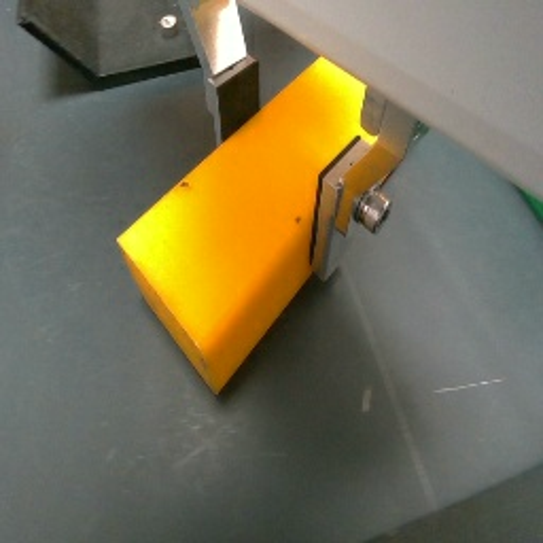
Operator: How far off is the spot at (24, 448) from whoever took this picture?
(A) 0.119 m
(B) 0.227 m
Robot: A
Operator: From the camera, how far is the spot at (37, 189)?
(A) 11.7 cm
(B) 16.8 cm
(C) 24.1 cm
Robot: B
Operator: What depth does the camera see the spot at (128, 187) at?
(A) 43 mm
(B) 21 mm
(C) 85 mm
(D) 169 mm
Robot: D
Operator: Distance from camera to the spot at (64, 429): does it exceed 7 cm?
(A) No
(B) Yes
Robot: B
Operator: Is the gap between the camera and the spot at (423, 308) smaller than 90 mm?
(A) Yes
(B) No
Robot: B
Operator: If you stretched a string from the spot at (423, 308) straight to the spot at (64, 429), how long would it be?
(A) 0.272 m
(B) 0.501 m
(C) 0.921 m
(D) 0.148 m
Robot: D
